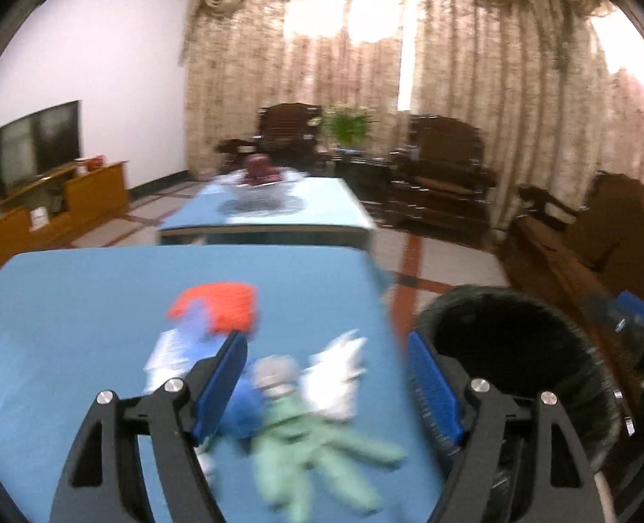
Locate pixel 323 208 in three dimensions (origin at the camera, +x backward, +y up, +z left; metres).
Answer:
(-0.740, 0.153, -0.005)

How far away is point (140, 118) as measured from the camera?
2407mm

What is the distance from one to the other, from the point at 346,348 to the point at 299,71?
3.044 metres

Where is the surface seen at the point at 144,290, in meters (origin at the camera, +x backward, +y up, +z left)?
(-0.363, -0.047, 0.297)

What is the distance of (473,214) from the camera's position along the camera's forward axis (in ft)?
5.507

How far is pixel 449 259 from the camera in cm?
157.4

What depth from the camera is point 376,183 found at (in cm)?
209.2

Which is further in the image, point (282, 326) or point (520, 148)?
point (520, 148)

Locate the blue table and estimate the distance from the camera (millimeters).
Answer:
(113, 294), 344 millimeters

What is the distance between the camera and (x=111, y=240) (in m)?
1.700

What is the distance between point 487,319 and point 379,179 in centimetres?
188.5

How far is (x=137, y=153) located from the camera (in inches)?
101.12

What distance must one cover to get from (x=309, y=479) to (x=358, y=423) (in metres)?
0.072

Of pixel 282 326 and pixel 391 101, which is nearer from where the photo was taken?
pixel 282 326

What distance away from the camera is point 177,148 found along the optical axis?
3.217 metres

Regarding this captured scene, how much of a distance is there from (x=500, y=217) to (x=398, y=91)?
162.8 centimetres

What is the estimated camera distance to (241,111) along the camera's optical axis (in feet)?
9.277

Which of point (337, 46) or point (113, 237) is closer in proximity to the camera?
point (113, 237)
